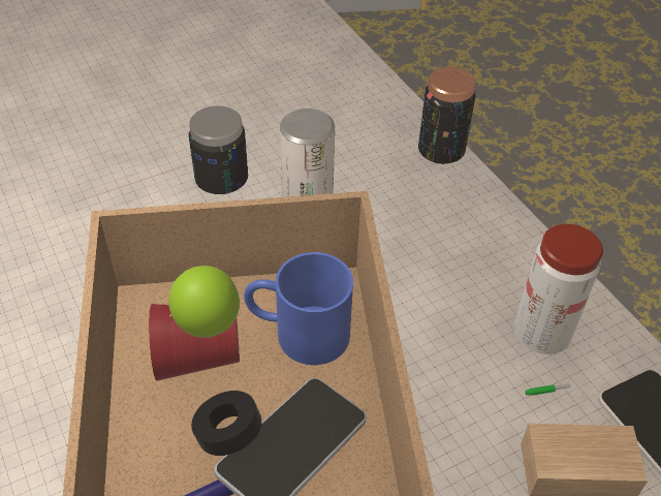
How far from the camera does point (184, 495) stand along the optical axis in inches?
30.55

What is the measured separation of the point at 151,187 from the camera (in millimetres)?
1080

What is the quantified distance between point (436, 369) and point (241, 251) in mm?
256

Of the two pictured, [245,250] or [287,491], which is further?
[245,250]

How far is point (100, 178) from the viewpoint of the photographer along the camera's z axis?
1.090 meters

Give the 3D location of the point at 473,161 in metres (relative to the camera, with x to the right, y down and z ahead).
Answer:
(0.193, -0.117, 1.124)

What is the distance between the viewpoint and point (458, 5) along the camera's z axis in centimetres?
249.3

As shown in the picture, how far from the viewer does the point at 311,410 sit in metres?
0.840

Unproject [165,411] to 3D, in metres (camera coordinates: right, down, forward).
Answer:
(-0.171, 0.170, 0.852)

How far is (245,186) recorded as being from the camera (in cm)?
108.4

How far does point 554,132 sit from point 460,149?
1088 millimetres

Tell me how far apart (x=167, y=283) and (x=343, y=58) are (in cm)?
50.4

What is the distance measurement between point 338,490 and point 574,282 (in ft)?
1.005

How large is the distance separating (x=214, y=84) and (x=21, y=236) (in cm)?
37.8

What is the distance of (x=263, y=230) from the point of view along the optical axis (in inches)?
36.38

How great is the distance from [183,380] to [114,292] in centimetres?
13.8

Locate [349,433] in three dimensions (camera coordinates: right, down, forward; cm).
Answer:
(1.9, 18.5, 82.5)

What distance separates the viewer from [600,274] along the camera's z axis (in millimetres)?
1790

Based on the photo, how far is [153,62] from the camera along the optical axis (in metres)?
1.265
